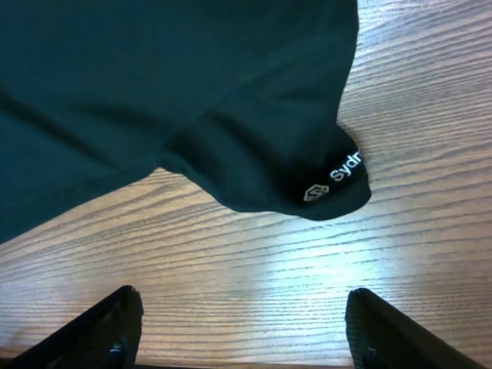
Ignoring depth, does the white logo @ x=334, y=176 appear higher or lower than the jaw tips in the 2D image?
higher
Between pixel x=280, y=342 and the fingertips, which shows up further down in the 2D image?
pixel x=280, y=342
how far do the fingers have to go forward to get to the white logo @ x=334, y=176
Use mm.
around 145 mm
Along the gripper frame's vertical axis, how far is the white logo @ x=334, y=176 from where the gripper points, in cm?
down: 2.3 cm
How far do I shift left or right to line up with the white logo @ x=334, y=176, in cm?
right: 6.4 cm
